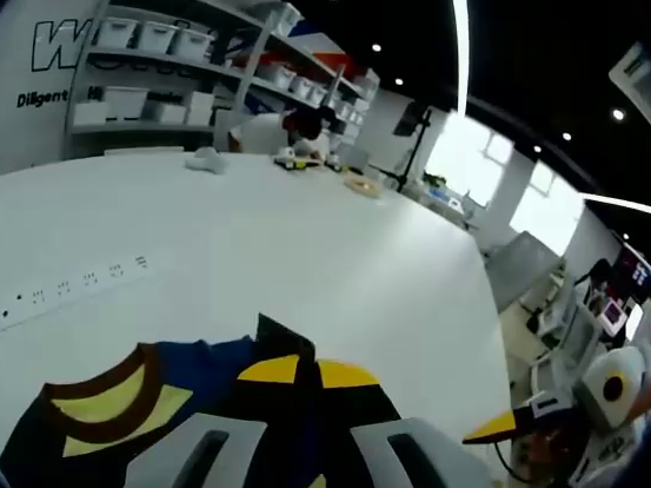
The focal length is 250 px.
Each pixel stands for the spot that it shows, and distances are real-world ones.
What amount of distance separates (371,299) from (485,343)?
282 mm

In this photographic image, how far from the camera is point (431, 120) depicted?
4.888 m

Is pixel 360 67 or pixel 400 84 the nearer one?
pixel 360 67

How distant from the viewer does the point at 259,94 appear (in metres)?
2.790

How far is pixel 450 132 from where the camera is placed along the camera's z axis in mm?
4783

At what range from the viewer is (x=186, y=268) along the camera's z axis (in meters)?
0.308

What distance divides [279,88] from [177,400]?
2845mm

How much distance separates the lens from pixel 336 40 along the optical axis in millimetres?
3307

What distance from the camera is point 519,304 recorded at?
3.344 metres

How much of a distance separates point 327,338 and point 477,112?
6.190 metres

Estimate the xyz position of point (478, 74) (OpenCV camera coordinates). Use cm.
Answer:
(269.3, -289.9, 296.6)

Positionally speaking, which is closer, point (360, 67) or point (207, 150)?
point (207, 150)

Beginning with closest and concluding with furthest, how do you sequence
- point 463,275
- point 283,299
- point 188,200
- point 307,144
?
1. point 283,299
2. point 188,200
3. point 463,275
4. point 307,144

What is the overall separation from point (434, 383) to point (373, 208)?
0.792m

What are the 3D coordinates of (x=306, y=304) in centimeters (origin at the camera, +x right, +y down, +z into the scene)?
(-2.6, 8.5, 34.5)

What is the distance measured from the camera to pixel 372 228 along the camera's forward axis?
0.767 metres

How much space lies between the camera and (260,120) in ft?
4.620

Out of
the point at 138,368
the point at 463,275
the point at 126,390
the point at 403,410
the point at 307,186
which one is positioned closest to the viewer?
the point at 126,390

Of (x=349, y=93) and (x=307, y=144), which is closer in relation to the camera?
(x=307, y=144)

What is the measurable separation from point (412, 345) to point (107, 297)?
1.376 ft

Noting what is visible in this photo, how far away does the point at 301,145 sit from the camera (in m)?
1.609

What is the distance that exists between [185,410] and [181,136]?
8.796 ft

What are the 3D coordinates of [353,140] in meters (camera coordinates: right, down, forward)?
(0.589, -2.080, 4.749)
